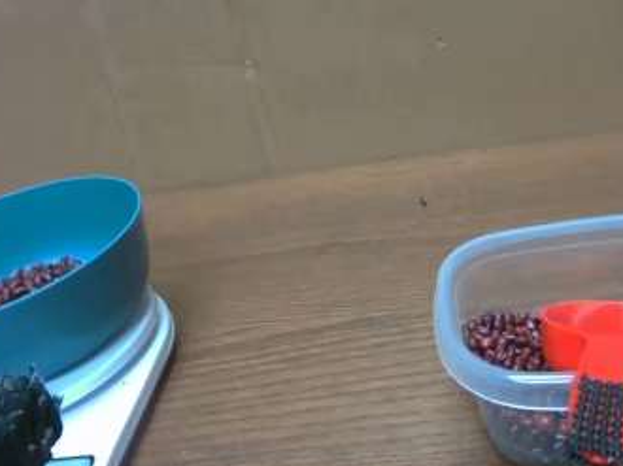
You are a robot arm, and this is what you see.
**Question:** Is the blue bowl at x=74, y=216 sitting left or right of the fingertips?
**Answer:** left

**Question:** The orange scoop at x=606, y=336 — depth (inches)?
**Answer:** ~9.8 inches

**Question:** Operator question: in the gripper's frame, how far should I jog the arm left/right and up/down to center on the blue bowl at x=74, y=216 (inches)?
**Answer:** left by 8.2 inches, down by 5.2 inches

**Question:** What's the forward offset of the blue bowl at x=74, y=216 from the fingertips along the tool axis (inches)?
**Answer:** ~12.5 inches

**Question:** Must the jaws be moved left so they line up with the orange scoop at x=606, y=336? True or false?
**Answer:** false

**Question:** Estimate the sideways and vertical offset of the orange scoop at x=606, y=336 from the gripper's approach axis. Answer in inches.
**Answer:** right by 3.9 inches, down by 3.5 inches

